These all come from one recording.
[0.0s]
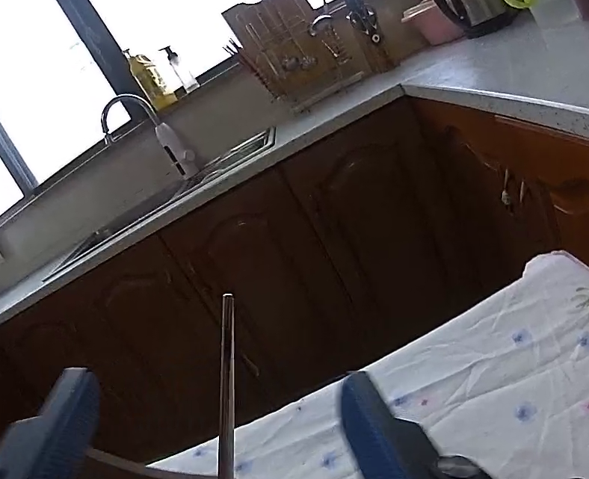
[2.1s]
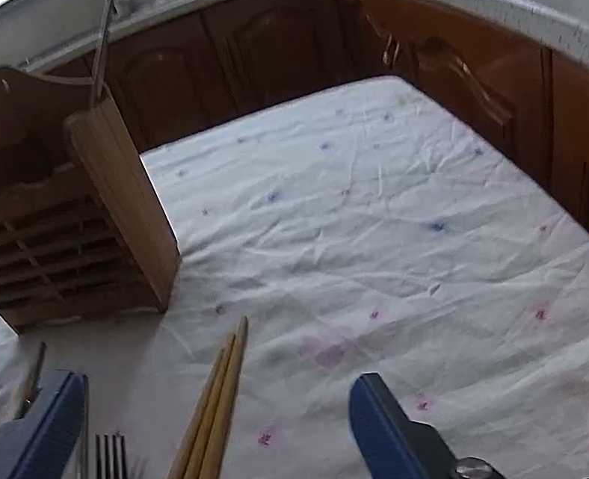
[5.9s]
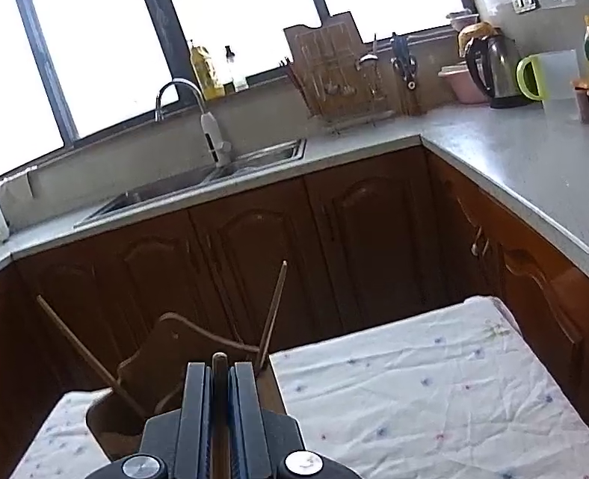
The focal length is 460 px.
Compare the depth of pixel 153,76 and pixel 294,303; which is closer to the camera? Pixel 294,303.
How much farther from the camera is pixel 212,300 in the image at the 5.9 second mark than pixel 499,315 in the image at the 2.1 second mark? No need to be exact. 1.2 m.
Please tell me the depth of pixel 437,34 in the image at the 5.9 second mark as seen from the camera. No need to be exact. 1.7 m.
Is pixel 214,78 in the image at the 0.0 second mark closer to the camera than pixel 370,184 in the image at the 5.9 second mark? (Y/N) N.
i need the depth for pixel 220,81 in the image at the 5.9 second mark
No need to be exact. 1.8 m.
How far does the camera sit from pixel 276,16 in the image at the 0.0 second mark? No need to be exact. 1.4 m.
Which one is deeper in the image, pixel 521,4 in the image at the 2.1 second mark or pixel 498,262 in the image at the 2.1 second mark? Pixel 521,4 in the image at the 2.1 second mark.
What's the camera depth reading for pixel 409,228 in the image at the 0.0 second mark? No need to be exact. 1.2 m.
